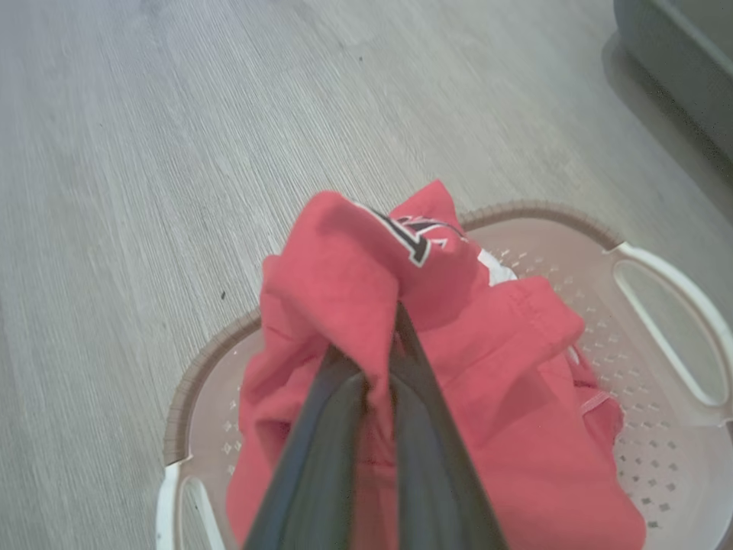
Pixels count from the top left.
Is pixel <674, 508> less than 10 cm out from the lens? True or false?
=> False
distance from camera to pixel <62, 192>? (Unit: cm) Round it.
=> ~44 cm
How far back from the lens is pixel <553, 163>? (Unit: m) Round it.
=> ~0.43 m
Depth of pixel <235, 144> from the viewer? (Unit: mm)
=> ~450 mm
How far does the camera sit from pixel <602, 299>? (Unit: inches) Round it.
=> ~10 in
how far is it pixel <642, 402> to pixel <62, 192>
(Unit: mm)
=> ~606 mm
